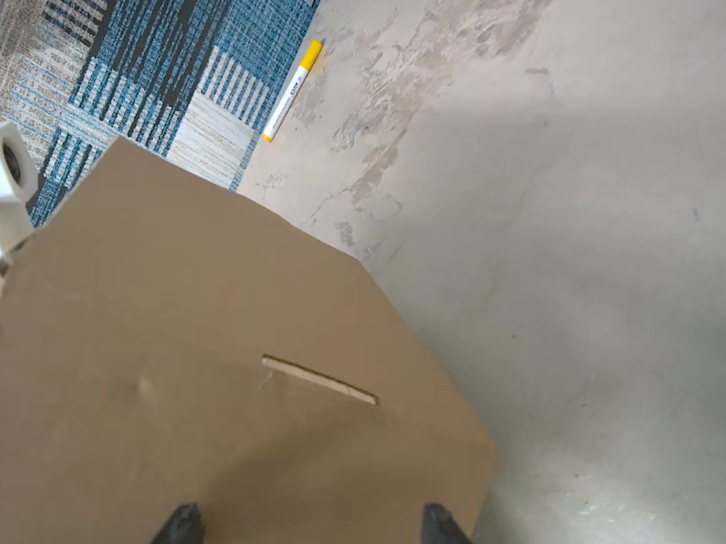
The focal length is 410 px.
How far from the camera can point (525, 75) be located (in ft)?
0.966

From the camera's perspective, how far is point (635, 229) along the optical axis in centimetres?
21.2

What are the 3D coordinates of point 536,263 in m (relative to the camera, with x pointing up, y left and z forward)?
(0.003, -0.092, 0.239)

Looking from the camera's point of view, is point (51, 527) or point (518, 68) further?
point (518, 68)

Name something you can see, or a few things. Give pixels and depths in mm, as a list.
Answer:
- yellow marker (294,91): 571 mm

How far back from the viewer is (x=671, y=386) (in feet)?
0.590

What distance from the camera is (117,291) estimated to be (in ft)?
0.303

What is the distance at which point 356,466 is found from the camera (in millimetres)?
118

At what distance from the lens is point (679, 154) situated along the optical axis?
21.2cm

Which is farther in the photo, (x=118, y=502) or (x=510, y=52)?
(x=510, y=52)

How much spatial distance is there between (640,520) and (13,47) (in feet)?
2.415

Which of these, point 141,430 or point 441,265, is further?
point 441,265

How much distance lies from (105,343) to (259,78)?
68.0cm

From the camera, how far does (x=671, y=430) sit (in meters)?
0.174

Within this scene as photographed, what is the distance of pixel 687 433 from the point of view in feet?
0.561

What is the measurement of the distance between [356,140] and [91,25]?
0.424 metres

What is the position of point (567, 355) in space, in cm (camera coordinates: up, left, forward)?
(-3.8, -9.6, 21.0)

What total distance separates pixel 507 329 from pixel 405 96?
235 millimetres
